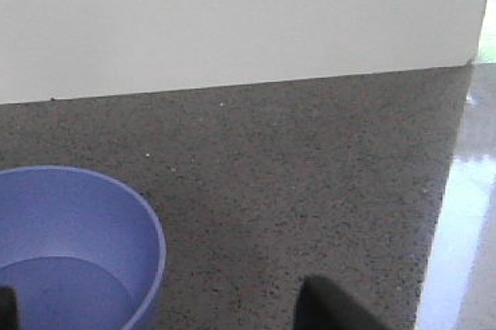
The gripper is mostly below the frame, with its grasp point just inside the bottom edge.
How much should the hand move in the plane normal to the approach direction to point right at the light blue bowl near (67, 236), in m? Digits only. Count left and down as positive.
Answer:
[0.054, 0.119]
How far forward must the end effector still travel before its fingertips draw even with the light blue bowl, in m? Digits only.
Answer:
0.257
